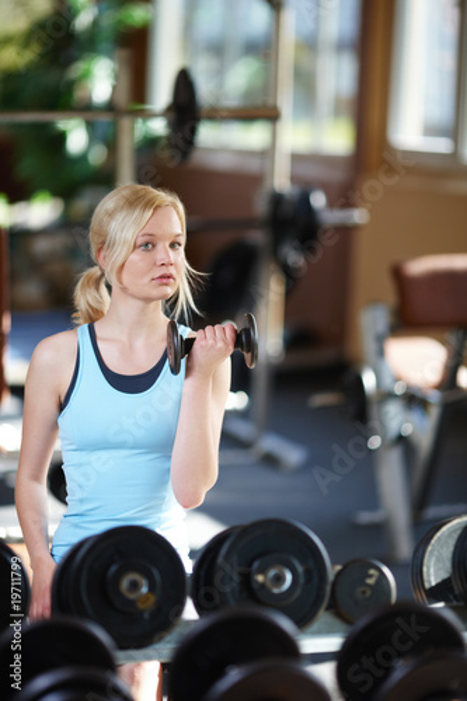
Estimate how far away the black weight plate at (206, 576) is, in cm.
363.4
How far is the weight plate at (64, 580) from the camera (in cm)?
349.8
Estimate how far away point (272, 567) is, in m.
3.60
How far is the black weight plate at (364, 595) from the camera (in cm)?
370.6
